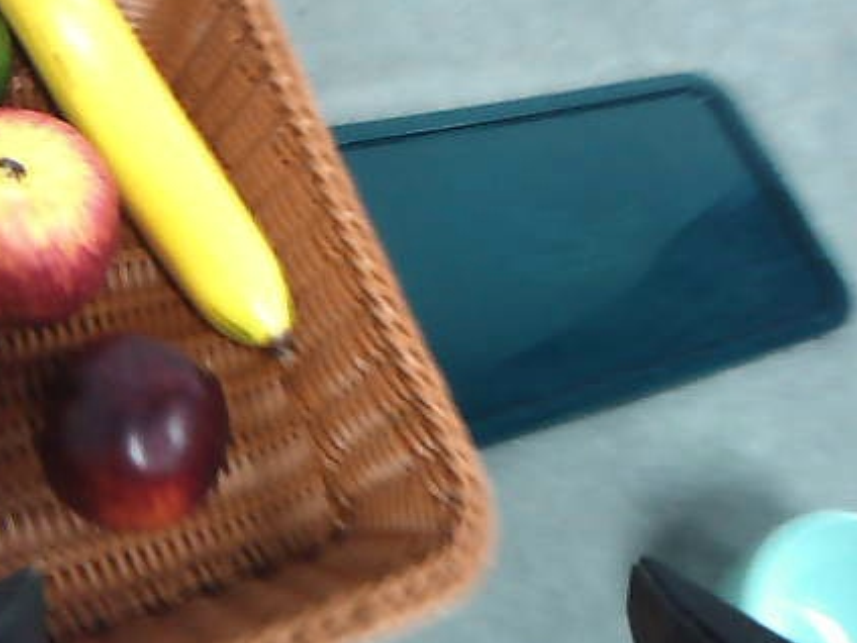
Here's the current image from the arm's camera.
Q: Determine the displacement, expressed in the gripper frame, that brings the fingertips to the yellow banana.
A) right by 87 millimeters, then up by 53 millimeters, then forward by 244 millimeters
B) left by 87 millimeters, then down by 53 millimeters, then forward by 244 millimeters
C) left by 87 millimeters, then up by 53 millimeters, then forward by 244 millimeters
D) right by 87 millimeters, then down by 53 millimeters, then forward by 244 millimeters
A: C)
Q: How far are the tips of the gripper jaws from the wicker basket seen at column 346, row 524?
A) 362 millimeters
B) 598 millimeters
C) 219 millimeters
A: C)
